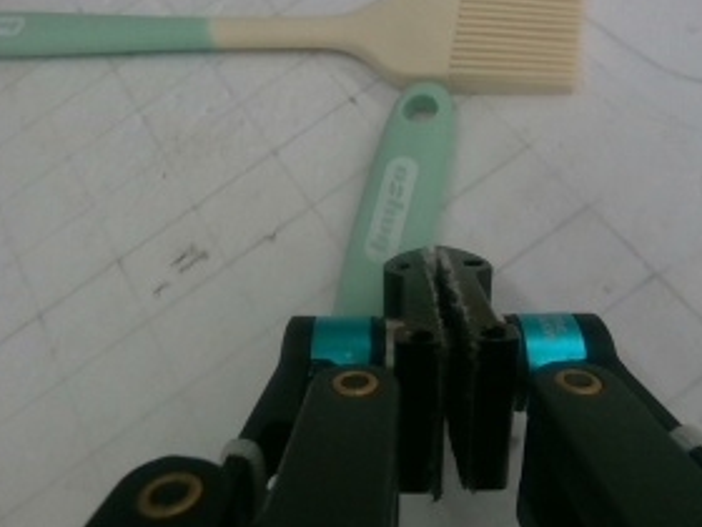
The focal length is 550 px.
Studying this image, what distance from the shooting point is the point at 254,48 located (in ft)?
0.488

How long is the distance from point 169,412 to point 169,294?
1.08 inches

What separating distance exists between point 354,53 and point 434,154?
36mm

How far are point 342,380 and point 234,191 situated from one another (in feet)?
0.261

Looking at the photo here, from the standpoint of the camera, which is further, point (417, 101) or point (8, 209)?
point (8, 209)

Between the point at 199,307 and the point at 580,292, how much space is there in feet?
0.273

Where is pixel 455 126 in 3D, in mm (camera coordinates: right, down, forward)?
(25, -32, 128)

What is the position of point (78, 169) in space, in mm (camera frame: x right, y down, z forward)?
(-74, -26, 152)

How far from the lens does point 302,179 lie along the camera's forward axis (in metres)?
0.133

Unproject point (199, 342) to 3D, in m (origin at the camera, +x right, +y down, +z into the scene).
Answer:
(-0.034, 0.018, 0.124)

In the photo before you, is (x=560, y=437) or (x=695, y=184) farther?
(x=695, y=184)

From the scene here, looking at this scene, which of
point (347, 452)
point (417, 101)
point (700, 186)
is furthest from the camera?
point (417, 101)

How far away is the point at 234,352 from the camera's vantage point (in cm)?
12.1

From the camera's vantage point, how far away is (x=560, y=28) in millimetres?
125

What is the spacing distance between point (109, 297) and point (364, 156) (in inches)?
2.78

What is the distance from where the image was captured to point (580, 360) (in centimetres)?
7.5

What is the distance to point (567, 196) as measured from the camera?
0.115 metres

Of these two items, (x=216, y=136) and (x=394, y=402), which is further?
(x=216, y=136)

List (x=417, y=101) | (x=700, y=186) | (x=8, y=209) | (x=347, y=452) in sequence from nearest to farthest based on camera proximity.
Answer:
(x=347, y=452) < (x=700, y=186) < (x=417, y=101) < (x=8, y=209)

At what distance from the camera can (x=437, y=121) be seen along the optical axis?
0.413ft

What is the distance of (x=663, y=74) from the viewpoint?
0.120 m

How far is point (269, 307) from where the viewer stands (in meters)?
0.123
